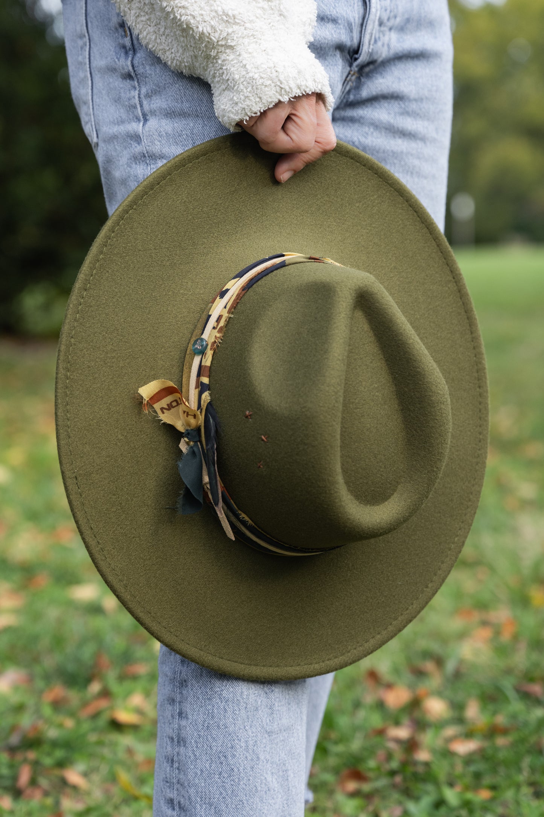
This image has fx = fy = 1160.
**Question:** From this photo, how wide is the hat crown at (x=327, y=409) (centimeters)?
**Answer:** 15.1 centimeters

**Question:** How far does the camera sit from the hat crown at (x=327, y=409) (centimeters)?
**Answer:** 72.8 centimeters

**Question:** distance the navy blue ribbon at (x=191, y=475) and the frayed fabric hat band at (x=204, y=414)
Use centimeters.
**Answer:** 4.2 centimeters

